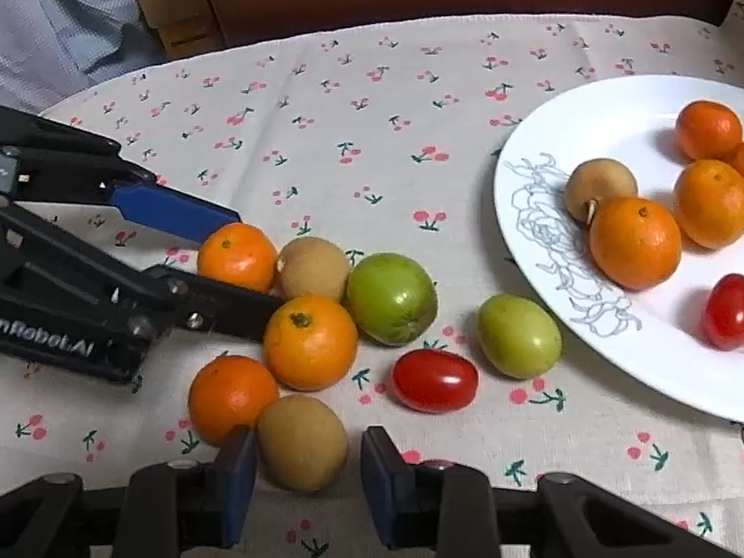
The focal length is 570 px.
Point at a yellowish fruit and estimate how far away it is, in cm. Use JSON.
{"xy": [304, 441], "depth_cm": 15.3}
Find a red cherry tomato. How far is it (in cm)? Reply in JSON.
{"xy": [734, 311], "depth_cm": 14.0}
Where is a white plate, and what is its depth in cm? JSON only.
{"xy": [650, 335], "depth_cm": 15.6}
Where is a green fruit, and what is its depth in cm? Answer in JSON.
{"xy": [519, 335], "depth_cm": 16.5}
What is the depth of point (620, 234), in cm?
16.5
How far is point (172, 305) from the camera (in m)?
0.17
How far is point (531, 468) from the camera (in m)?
0.15
